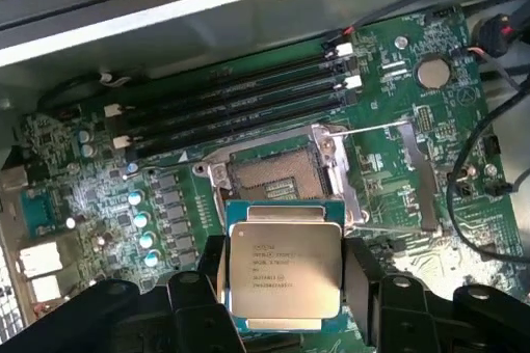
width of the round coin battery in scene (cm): 2.3
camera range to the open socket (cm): 26.4
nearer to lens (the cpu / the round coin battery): cpu
